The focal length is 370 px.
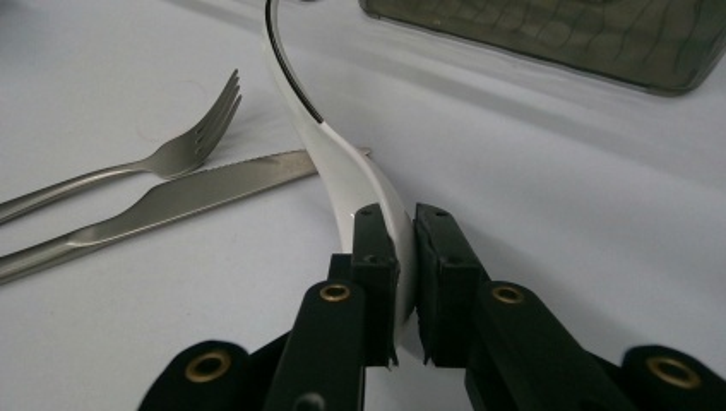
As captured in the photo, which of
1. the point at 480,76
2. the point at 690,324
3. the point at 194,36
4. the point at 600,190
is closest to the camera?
the point at 690,324

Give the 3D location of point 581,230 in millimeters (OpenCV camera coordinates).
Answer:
(71, 8, 119)

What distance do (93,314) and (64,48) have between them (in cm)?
18.9

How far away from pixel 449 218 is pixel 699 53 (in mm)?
115

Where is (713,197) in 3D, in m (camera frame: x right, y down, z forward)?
(0.110, -0.003, 0.116)

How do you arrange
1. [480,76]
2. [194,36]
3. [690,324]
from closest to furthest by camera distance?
[690,324], [480,76], [194,36]

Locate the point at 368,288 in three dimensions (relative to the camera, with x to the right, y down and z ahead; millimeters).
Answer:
(1, 16, 75)

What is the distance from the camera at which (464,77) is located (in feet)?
0.515

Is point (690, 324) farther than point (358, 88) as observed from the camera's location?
No

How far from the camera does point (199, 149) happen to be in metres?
0.166

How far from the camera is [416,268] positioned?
91 millimetres

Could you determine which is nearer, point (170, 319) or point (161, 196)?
point (170, 319)

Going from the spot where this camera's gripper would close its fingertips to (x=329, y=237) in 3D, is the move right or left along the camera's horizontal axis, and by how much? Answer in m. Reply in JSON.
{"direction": "left", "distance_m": 0.020}

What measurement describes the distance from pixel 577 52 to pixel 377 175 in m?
0.102

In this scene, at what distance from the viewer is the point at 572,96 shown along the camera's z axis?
0.142 m

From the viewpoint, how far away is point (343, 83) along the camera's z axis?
170mm

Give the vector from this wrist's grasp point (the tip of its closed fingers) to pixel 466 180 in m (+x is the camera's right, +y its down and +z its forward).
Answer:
(0.029, -0.018, 0.023)

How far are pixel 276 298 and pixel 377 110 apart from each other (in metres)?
0.087

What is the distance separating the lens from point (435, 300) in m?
0.076

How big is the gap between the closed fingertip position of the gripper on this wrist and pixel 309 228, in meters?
0.040

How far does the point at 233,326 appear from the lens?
0.422ft

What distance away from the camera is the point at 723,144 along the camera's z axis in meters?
0.123

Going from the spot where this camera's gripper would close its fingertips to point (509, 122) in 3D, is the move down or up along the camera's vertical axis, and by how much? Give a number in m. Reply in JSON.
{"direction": "up", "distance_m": 0.041}

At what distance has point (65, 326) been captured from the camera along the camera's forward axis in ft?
0.468

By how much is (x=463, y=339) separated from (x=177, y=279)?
113 mm

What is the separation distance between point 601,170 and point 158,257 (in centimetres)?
16.8

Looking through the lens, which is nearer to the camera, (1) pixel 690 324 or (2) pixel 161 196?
(1) pixel 690 324
